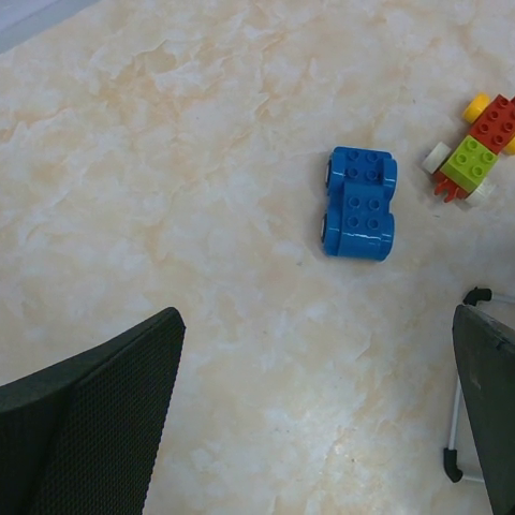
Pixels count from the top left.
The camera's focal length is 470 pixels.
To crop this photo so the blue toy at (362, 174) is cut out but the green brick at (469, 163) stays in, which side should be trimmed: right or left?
Left
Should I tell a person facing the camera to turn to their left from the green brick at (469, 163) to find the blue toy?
No
